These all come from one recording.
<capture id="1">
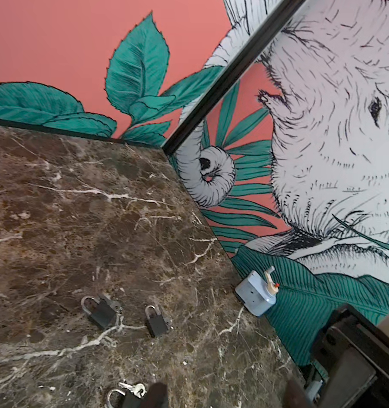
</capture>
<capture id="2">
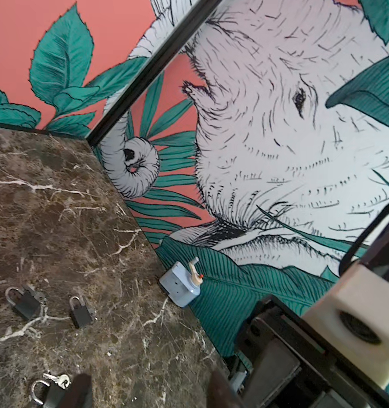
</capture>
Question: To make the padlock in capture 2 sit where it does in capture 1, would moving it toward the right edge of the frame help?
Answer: yes

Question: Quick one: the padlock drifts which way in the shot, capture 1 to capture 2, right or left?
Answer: left

